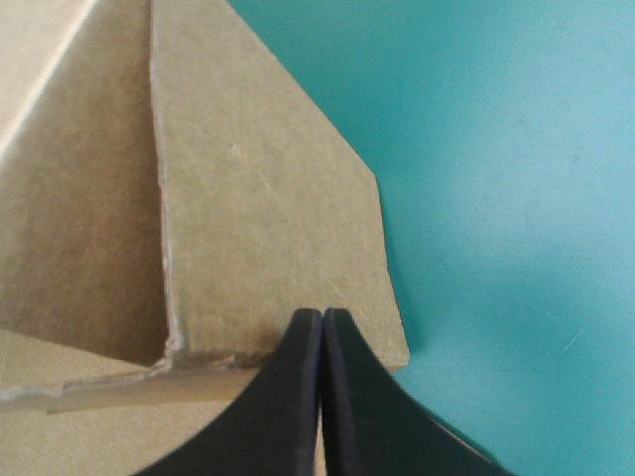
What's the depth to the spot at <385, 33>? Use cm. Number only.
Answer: 28.0
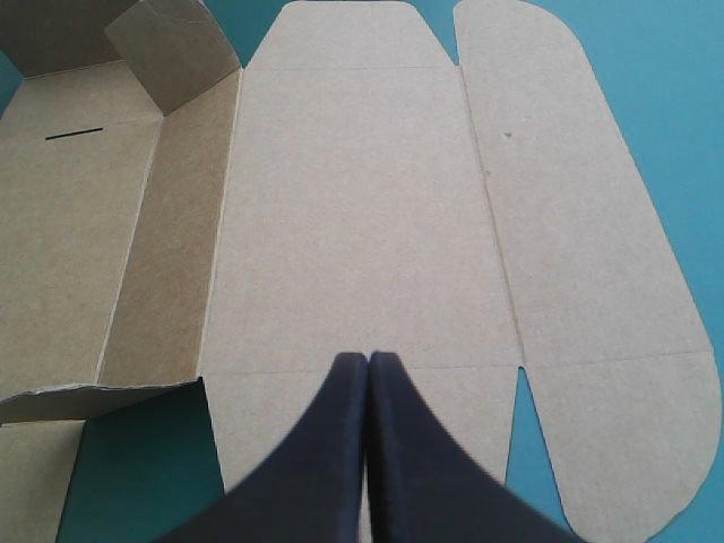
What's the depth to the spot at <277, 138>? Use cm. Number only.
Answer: 36.5
